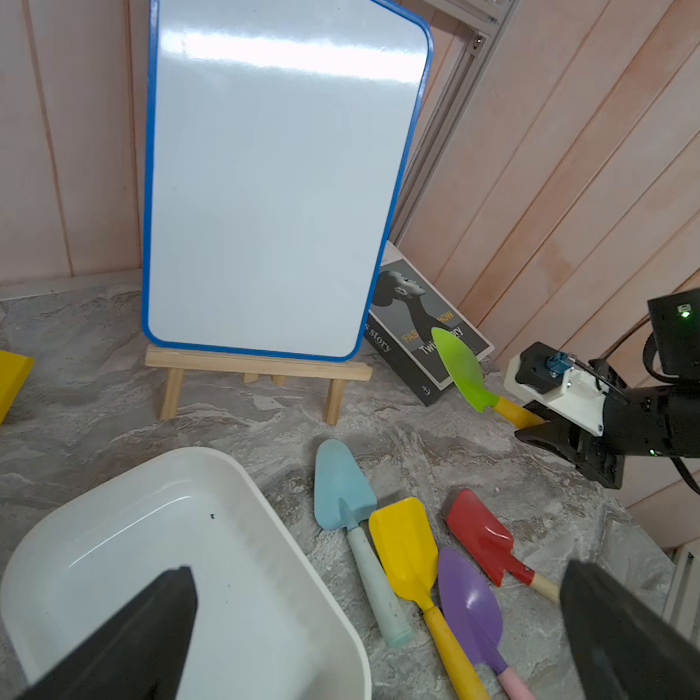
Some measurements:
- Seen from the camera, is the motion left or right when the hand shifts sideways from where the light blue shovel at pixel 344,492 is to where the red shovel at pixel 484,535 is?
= right
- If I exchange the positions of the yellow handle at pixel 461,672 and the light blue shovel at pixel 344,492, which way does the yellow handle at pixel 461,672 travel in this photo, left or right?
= left
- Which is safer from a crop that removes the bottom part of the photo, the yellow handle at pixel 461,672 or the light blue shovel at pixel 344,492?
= the light blue shovel
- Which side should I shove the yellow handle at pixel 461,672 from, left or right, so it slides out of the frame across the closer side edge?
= left
